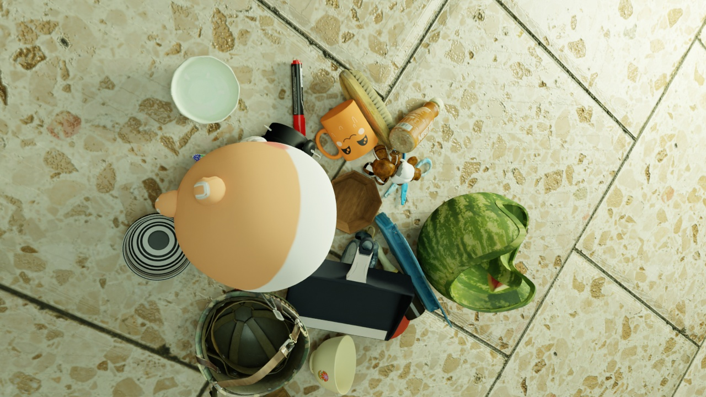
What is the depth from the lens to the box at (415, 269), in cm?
105.2
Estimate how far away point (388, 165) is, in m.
1.020
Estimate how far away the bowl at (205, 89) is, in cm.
89.9
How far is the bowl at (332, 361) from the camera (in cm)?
106.6
